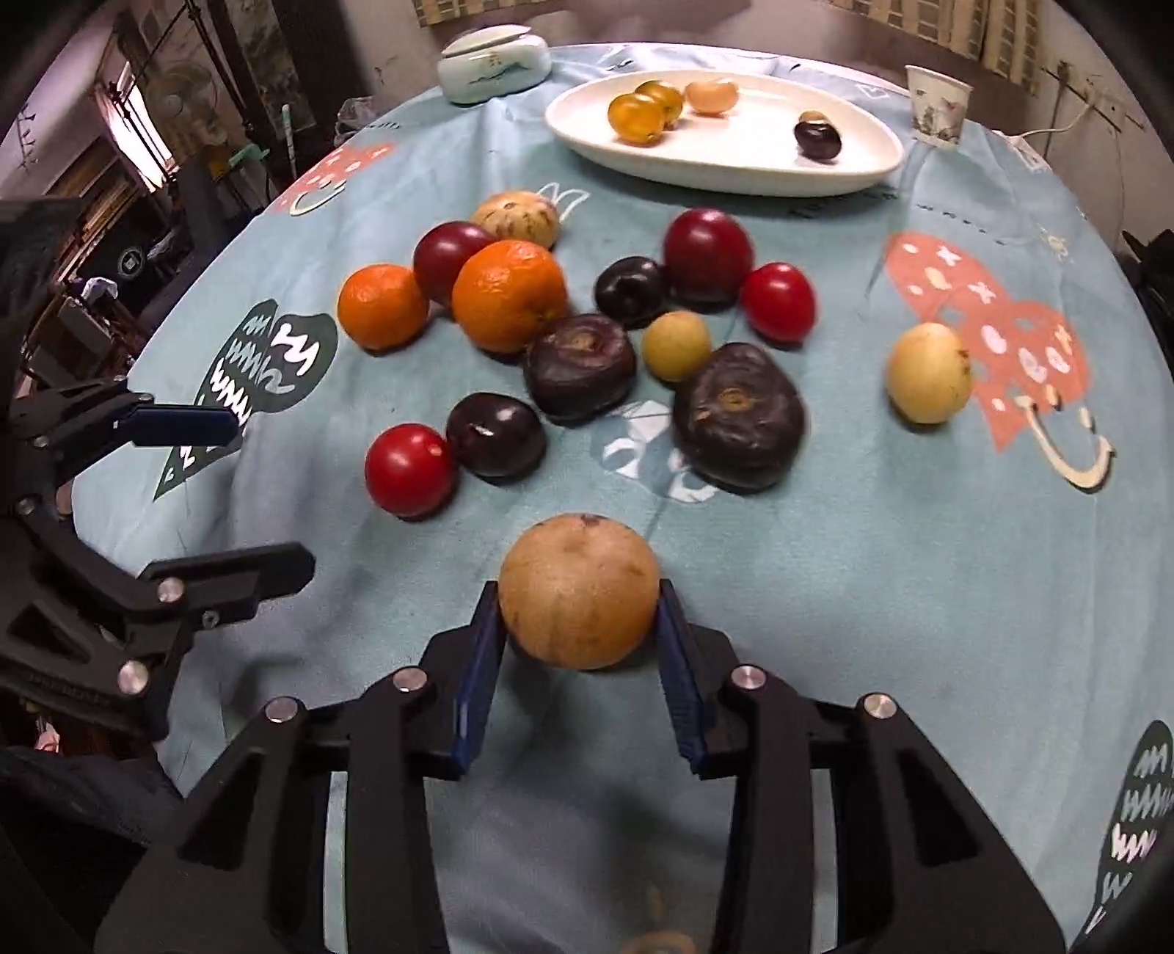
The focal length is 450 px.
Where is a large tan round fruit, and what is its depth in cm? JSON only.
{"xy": [580, 577], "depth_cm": 9.8}
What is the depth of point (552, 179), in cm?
24.1
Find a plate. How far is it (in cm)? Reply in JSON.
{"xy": [743, 150], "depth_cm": 23.1}
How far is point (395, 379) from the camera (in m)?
0.184
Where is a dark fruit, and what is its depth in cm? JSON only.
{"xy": [739, 419], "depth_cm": 12.8}
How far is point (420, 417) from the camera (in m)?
0.172
